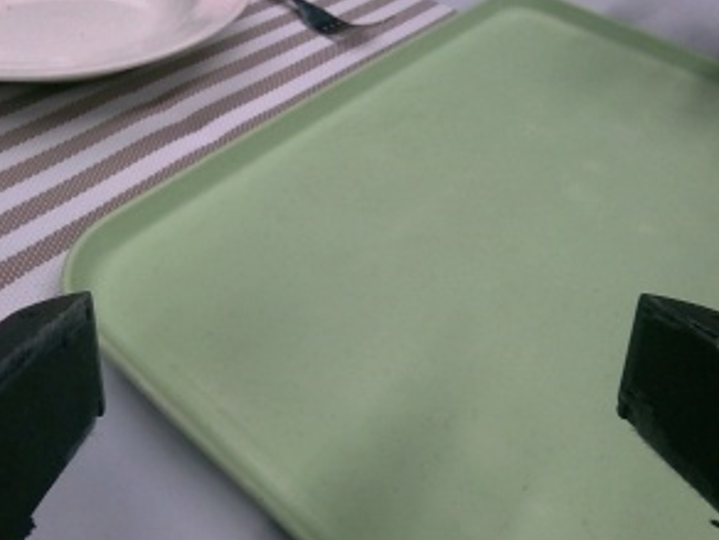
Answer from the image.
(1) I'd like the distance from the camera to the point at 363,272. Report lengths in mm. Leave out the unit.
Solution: 209
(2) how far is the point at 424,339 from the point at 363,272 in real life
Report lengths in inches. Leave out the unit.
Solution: 1.4
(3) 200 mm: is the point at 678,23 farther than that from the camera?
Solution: yes
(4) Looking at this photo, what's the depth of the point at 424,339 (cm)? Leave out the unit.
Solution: 19.3
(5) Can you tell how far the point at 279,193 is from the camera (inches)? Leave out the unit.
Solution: 9.0
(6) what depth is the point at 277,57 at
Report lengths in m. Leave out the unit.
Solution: 0.304
